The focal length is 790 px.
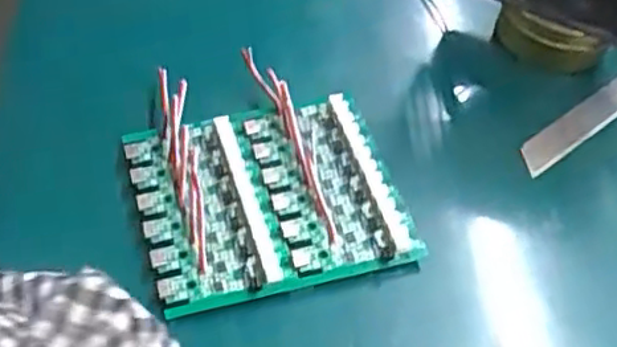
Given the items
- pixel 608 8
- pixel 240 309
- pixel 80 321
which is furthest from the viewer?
pixel 608 8

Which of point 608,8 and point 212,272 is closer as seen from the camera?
point 212,272

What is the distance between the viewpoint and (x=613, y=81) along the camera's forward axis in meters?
0.461

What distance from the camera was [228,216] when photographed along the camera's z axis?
37.8 centimetres

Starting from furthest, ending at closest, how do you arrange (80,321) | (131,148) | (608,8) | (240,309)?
(608,8), (131,148), (240,309), (80,321)

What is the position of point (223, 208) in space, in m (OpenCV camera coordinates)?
(-0.041, 0.017, 0.380)

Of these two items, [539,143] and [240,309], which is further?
[539,143]

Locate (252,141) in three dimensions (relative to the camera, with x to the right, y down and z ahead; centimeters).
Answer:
(-2.9, -1.7, 40.6)

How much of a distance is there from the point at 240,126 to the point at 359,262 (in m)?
0.096

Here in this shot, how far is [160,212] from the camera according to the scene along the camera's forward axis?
0.378 metres

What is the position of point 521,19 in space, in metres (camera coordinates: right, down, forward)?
(0.116, -0.085, 0.449)

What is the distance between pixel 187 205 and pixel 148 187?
0.074 feet

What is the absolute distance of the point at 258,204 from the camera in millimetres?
384

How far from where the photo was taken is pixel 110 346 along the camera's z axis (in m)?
0.261

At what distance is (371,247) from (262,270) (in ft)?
0.174

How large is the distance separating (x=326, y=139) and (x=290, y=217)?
0.164 ft

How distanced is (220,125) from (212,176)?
32mm

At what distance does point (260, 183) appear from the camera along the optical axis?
39.2cm

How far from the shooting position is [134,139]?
1.325ft

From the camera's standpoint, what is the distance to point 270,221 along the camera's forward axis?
0.381m

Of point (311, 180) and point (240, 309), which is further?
point (311, 180)

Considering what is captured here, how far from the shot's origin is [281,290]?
361 millimetres
